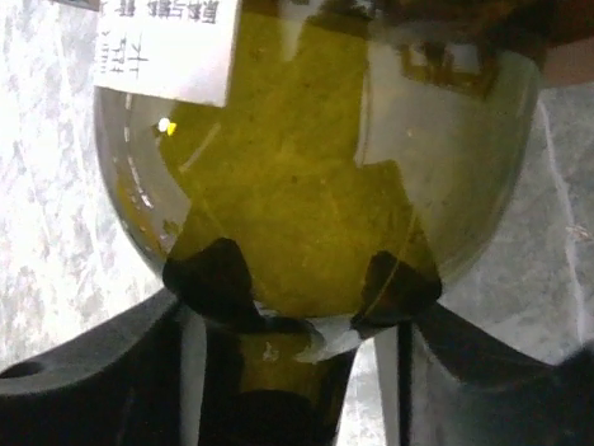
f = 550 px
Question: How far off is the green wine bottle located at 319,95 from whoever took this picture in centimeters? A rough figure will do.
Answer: 7

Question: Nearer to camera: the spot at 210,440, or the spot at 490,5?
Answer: spot at 490,5

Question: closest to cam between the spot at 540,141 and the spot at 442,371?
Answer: spot at 442,371

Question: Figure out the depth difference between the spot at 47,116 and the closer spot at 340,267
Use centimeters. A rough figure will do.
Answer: 24

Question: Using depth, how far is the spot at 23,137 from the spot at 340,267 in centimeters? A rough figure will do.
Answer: 31

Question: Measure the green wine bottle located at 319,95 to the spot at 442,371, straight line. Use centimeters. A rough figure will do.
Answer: 4

